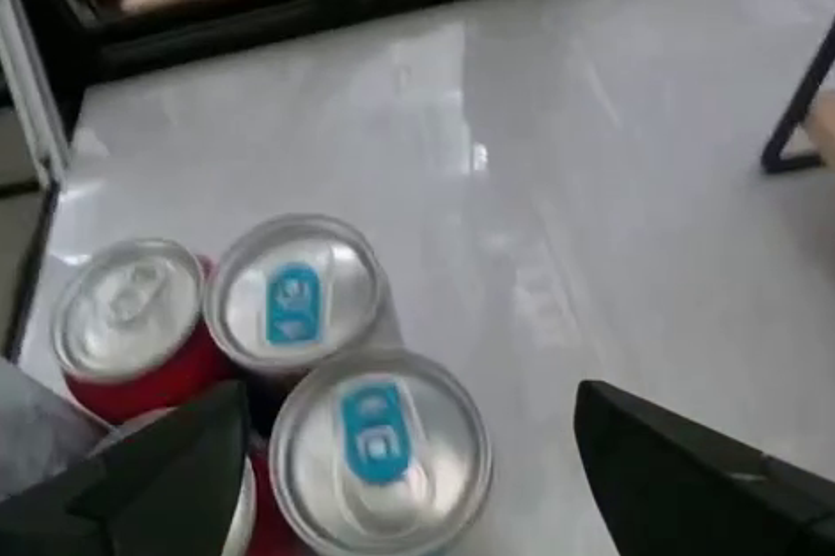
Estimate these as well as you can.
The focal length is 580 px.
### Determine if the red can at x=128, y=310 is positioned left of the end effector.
Yes.

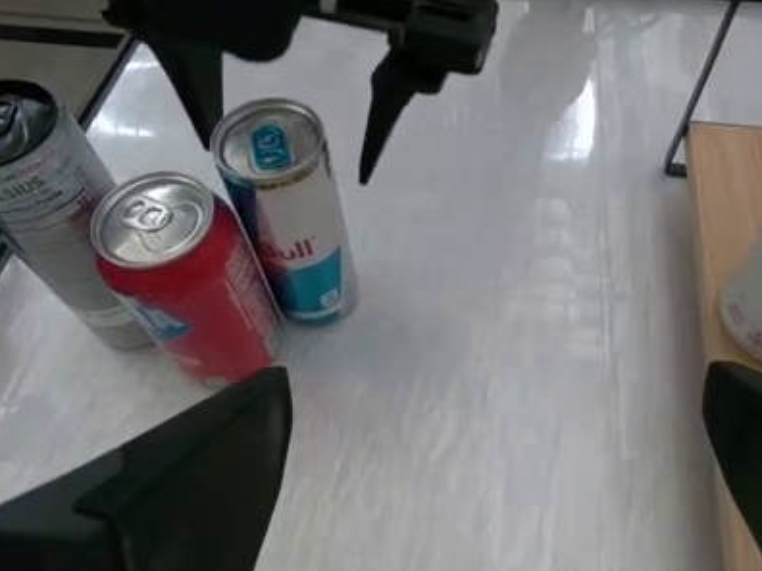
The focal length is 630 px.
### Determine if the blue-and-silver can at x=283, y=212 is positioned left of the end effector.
Yes.

